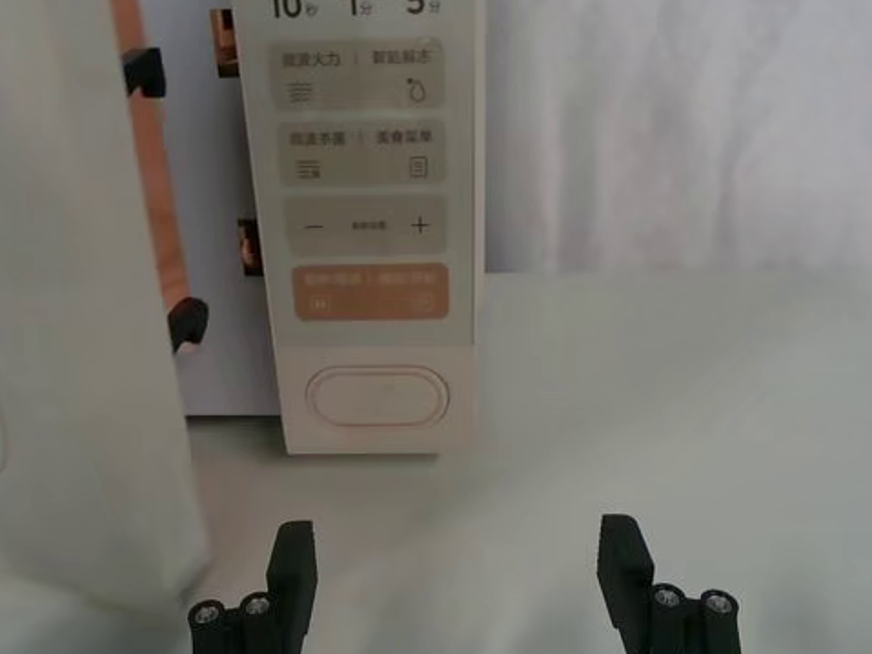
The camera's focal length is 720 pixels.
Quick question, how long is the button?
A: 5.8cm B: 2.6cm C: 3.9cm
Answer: A
